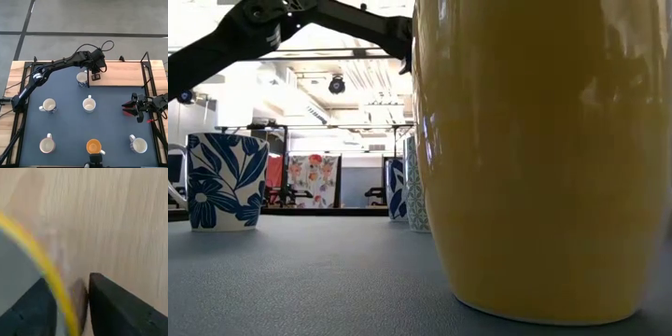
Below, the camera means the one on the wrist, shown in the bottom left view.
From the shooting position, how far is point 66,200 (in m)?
0.183

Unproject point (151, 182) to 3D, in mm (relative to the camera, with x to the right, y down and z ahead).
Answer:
(42, -44, 179)

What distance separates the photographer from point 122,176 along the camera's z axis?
0.593ft

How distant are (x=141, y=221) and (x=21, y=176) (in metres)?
0.085

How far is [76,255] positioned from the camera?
0.179m

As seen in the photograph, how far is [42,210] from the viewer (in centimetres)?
18.4

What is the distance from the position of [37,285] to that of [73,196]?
0.102 metres

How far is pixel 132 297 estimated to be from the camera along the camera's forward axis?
86 mm

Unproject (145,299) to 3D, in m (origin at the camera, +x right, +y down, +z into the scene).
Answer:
(0.036, 0.028, 0.174)

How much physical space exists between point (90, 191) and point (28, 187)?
42 millimetres

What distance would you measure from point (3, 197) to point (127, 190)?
83 millimetres

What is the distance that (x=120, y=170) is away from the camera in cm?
18.1

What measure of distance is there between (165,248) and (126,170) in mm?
54

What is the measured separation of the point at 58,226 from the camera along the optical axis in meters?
0.182

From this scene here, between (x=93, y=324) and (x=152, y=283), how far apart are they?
8.6cm

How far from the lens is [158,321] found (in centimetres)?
7.1

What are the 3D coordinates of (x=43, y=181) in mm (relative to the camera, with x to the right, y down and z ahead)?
(-27, -47, 184)

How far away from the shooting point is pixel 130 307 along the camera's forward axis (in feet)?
0.256
